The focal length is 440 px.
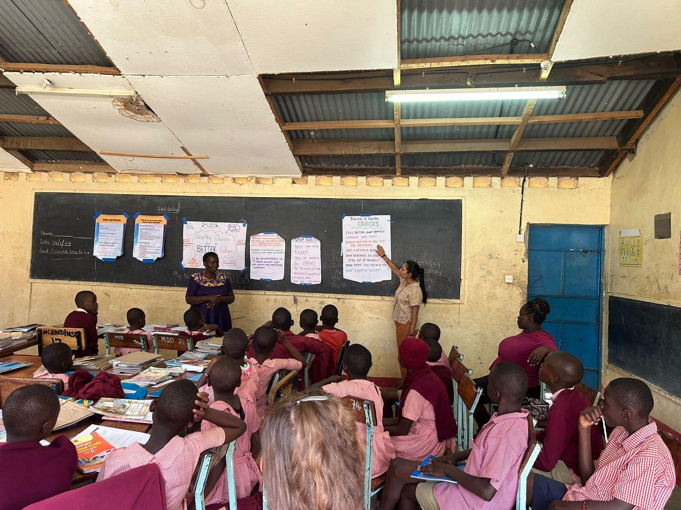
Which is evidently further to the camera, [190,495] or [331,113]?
[331,113]

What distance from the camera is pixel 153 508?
122 cm

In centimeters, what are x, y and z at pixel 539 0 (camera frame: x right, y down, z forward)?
(128, -164, 281)

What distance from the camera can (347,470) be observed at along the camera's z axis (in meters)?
0.91

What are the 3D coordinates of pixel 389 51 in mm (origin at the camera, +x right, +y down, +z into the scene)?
(339, -1406, 3006)

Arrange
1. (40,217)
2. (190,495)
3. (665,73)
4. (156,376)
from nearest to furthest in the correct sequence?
(190,495) < (156,376) < (665,73) < (40,217)

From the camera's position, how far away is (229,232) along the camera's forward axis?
517cm

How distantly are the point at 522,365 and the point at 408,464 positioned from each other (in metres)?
1.37

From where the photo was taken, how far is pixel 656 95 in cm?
355

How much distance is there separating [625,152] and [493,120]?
1.47m

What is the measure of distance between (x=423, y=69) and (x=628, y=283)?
2.80 metres

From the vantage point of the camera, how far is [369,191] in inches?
193

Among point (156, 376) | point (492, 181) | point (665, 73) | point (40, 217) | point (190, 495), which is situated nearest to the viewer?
point (190, 495)

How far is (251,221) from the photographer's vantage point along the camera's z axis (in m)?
5.14

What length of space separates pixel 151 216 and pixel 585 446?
5.00m

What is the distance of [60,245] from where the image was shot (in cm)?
550

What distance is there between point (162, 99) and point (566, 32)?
3.10 metres

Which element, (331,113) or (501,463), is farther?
(331,113)

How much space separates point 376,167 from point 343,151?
0.49m

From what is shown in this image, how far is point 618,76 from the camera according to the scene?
10.9ft

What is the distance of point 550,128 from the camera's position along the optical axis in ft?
13.5

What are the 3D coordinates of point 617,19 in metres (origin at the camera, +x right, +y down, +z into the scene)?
(1.72, -1.46, 2.71)

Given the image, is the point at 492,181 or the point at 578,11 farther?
the point at 492,181
